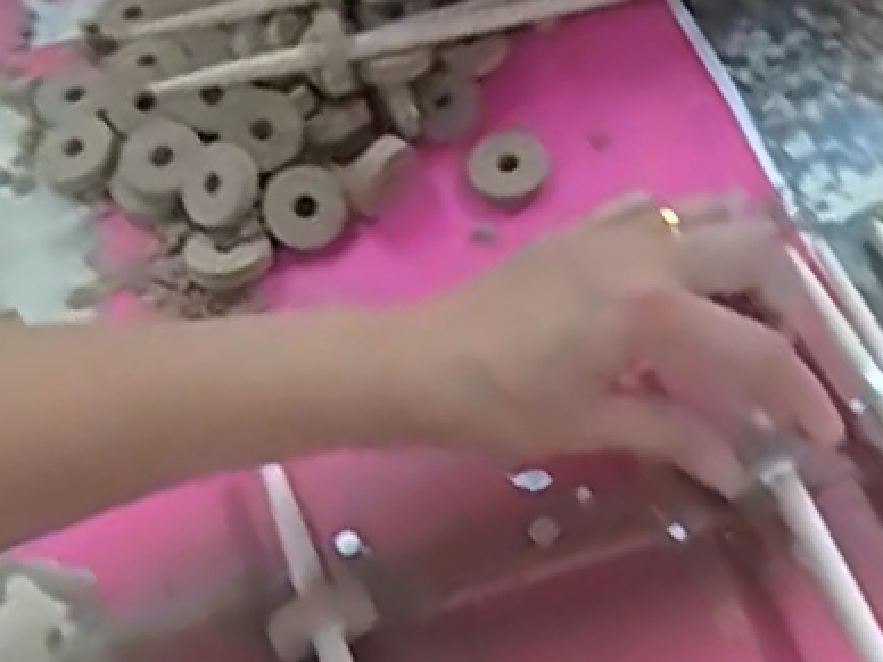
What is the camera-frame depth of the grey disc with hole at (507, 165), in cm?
56.4
